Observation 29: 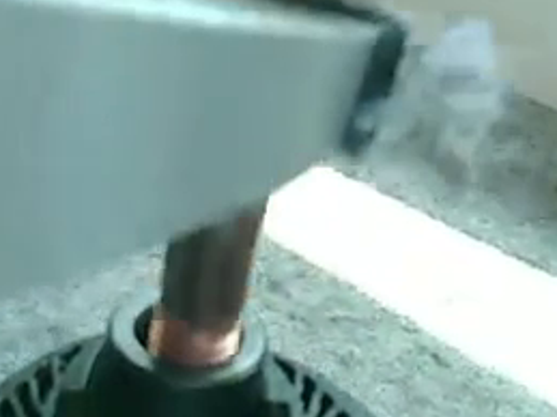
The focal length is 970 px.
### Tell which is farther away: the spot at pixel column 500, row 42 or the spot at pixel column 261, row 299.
spot at pixel column 500, row 42

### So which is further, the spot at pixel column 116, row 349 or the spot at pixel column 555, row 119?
spot at pixel column 555, row 119

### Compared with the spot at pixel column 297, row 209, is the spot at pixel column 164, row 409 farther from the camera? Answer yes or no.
No.

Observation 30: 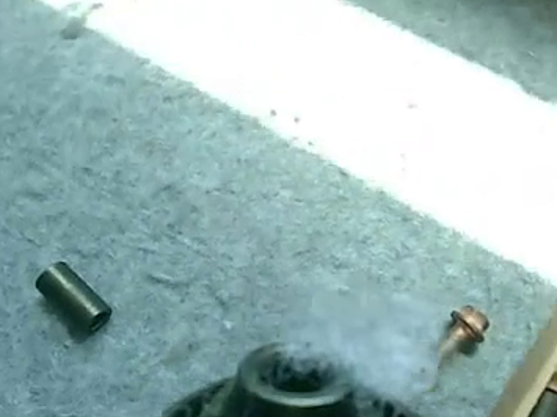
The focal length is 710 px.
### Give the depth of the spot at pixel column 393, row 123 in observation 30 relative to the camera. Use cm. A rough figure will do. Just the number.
38

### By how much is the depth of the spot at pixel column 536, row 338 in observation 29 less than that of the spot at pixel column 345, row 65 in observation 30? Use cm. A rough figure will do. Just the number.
6

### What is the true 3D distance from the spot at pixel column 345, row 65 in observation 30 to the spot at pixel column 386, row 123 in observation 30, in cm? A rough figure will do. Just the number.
4

